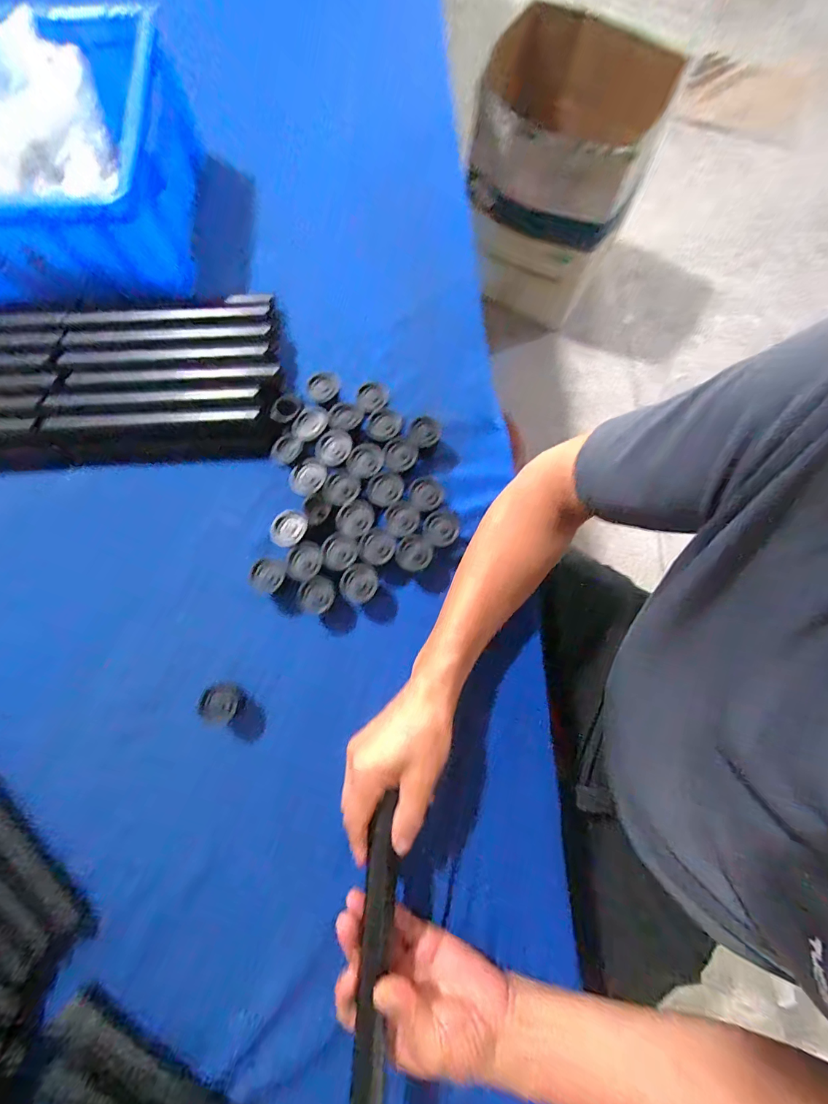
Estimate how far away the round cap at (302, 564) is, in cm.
40.4
